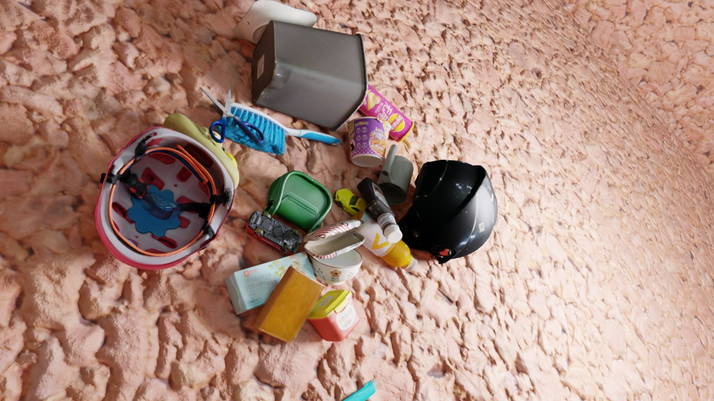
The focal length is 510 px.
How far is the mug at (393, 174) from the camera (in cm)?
128.5
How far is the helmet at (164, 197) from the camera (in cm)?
89.0
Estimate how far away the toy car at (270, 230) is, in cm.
105.5
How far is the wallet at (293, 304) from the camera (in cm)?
98.4
